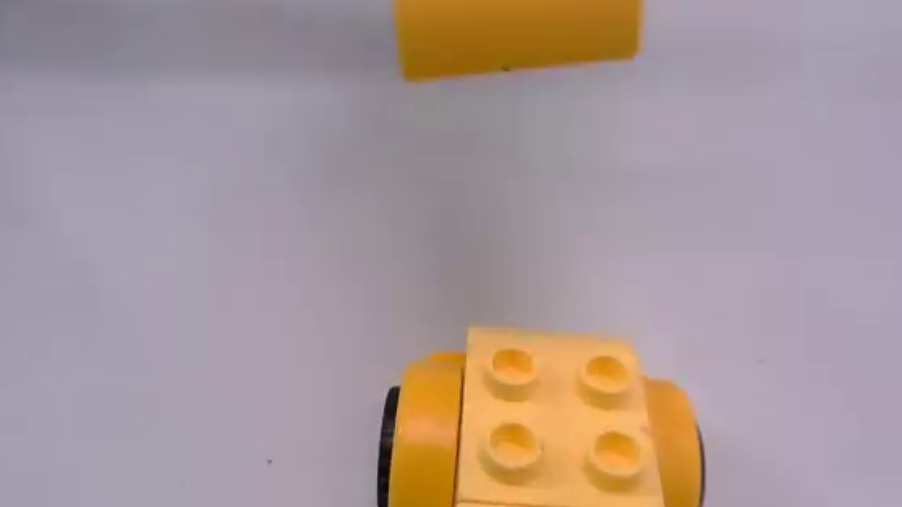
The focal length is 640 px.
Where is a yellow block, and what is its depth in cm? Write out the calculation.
Pixel: (475, 8)
Edges: (395, 13), (640, 13)
Apparent size = 640 - 395 = 245 px
True size ≈ 3.2 cm
Depth = focal length * true size / apparent size = 640 * 3.2 / 245 = 8.4 cm
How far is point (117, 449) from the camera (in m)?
0.145
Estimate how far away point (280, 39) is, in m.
0.299
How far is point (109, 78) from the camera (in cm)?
26.8
